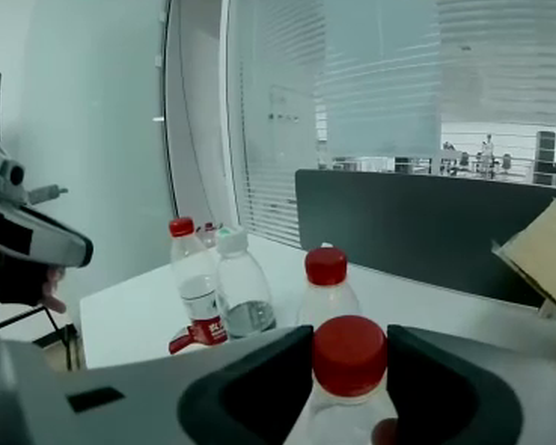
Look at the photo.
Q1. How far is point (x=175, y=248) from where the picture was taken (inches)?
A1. 12.2 inches.

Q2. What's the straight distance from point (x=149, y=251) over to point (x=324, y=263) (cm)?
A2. 171.4 centimetres.

